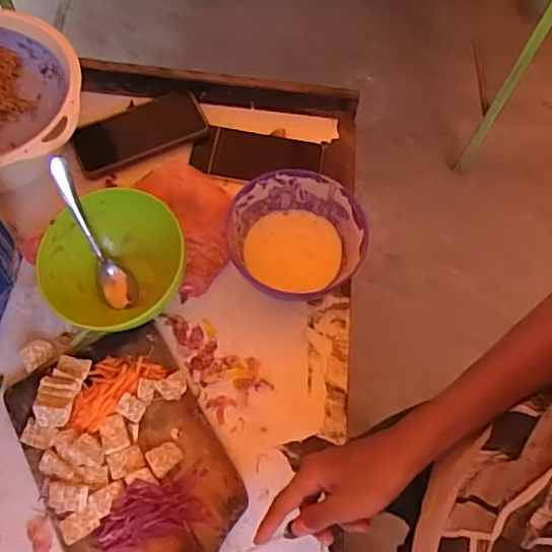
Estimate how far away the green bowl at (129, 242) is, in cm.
61.1
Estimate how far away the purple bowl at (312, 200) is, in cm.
66.1
